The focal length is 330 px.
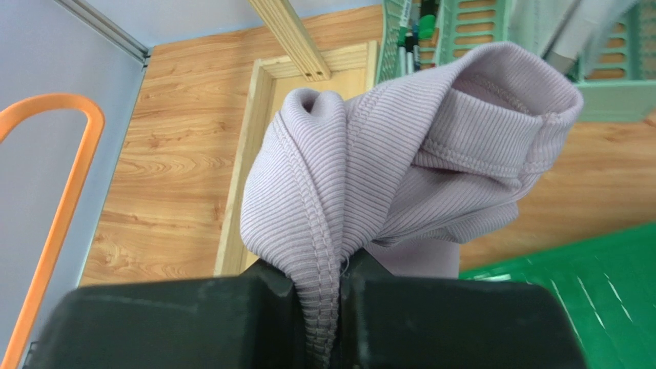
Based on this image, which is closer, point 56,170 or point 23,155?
point 23,155

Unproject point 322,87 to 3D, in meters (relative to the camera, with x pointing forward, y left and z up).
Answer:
(0.605, 0.002, 0.176)

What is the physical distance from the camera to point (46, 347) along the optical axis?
31 millimetres

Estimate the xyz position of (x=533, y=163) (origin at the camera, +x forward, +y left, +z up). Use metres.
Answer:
(0.128, -0.082, 0.008)

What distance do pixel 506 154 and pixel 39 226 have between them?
2.956 ft

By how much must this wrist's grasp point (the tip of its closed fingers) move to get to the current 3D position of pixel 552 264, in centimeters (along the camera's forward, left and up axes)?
(21.9, -25.8, -7.4)

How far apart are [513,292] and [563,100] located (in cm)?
12.3

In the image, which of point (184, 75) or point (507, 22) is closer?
point (507, 22)

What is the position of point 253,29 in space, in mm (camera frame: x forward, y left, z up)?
(728, 154, 340)

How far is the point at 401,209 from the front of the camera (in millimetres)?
124

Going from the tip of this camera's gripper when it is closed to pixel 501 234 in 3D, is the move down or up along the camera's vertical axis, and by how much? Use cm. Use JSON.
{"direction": "down", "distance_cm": 5.0}

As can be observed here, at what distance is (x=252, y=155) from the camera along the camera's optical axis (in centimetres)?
59.0

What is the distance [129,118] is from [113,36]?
0.208 metres

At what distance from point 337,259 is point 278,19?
471 millimetres

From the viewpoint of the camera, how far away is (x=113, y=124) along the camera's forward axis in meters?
0.834

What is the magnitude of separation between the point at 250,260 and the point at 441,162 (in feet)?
1.601

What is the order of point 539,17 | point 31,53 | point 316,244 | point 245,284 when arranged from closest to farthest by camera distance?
point 245,284
point 316,244
point 539,17
point 31,53

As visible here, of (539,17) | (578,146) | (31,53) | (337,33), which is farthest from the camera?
(31,53)

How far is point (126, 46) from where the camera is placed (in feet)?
2.797

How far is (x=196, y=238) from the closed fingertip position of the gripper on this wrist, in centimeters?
53.7

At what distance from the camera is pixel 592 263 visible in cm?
36.5

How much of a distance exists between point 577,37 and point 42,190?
3.136ft

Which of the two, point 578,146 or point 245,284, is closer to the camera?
point 245,284

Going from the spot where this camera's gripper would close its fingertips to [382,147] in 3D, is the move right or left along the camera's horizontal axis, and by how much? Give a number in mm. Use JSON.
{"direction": "right", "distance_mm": 19}

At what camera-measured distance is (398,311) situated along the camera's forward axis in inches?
1.27

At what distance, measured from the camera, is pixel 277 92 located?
0.643 meters

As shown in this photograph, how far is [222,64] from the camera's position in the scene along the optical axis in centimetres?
73.5
